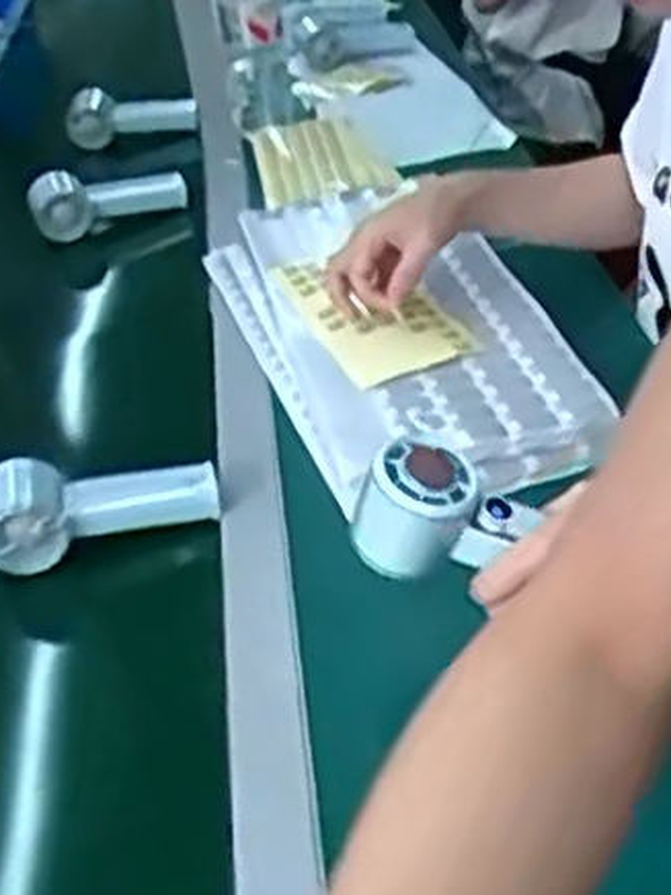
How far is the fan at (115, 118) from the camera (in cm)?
148.5
